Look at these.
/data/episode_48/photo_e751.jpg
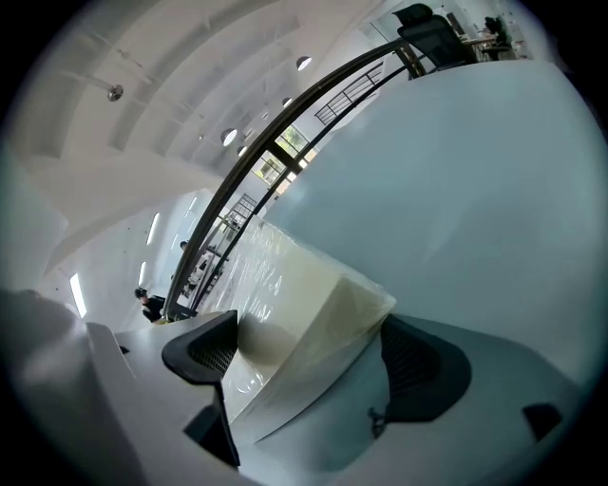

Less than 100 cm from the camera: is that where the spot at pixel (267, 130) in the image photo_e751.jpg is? Yes
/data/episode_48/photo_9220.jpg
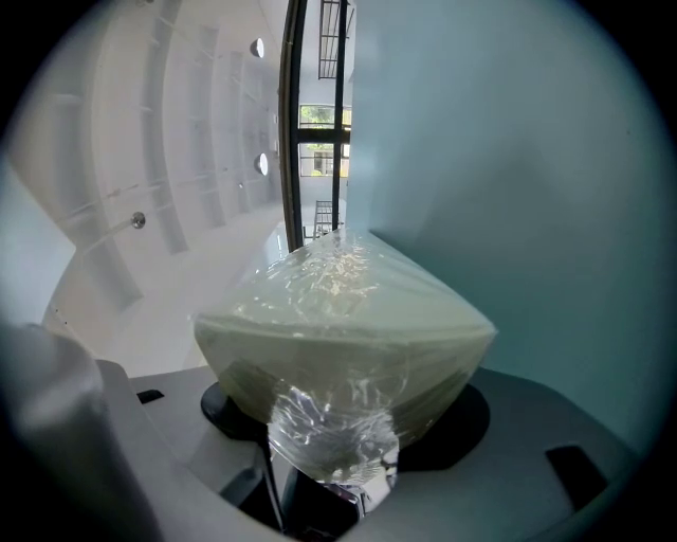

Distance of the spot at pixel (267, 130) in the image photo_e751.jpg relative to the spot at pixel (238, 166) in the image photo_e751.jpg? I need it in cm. 19.9 cm
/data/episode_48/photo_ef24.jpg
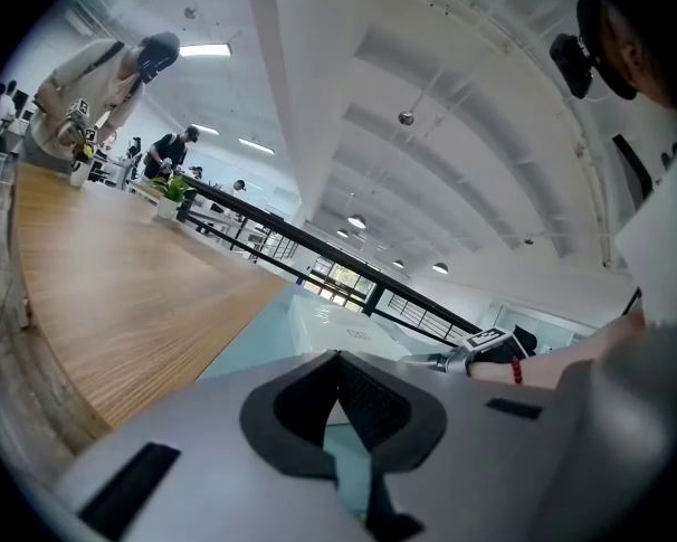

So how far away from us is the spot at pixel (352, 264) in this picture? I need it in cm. 88.5 cm
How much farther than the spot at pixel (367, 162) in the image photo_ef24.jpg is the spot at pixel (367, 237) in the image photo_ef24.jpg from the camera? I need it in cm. 323.9 cm
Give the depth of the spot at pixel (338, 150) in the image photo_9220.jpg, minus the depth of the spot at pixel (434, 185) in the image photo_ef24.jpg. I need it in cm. -269.0 cm
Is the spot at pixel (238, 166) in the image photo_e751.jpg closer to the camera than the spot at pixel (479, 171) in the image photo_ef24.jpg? Yes
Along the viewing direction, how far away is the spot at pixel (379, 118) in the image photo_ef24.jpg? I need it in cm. 227.1 cm
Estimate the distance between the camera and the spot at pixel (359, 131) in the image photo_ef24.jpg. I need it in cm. 273.4 cm
